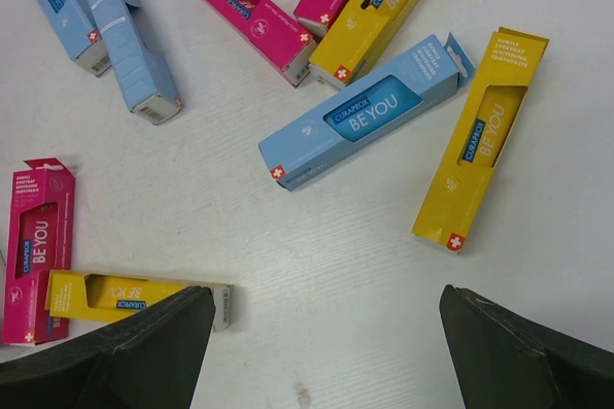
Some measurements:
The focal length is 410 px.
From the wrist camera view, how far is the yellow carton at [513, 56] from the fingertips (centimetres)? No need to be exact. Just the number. 23
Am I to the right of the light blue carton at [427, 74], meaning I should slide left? No.
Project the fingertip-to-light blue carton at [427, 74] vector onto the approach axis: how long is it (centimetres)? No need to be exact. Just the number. 20
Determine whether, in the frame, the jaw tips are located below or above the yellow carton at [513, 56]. Below.
